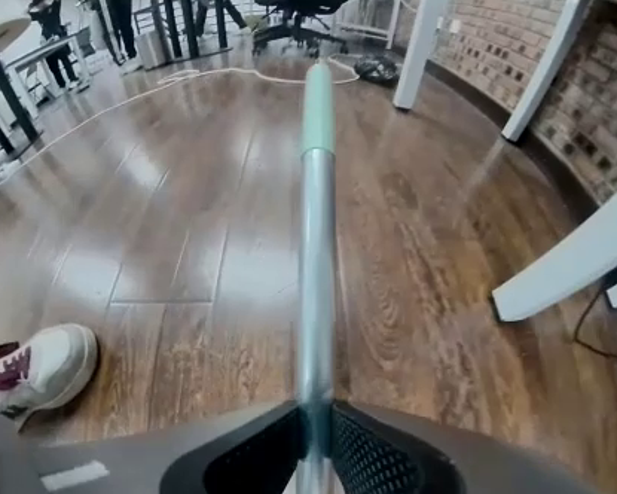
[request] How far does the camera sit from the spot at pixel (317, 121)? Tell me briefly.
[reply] Roughly 139 millimetres.
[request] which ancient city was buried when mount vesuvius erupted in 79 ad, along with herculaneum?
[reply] pompeii
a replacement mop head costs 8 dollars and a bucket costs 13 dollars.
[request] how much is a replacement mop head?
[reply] 8 dollars
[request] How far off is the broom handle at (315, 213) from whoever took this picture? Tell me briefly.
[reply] Close to 123 millimetres.
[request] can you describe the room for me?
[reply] it's an indoor room with a shiny brown wood-look floor and a brick-patterned wall on the right. white furniture legs stand along that side, and a pale cable runs across the floor. there's a black wheeled chair base at the back, with some people's legs visible at the upper left.
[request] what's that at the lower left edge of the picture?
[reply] a white sneaker with dark red laces
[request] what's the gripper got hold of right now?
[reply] it's holding a long silvery pole with a pale mint green end.
